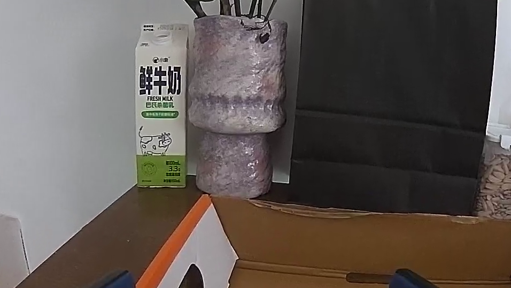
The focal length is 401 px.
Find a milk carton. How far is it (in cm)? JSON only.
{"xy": [160, 108], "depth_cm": 53.5}
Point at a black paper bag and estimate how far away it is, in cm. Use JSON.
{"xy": [395, 84], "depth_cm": 47.3}
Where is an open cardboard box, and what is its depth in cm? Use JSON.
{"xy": [373, 239], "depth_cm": 34.8}
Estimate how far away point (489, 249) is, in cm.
33.7
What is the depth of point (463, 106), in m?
0.458
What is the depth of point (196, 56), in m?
0.501
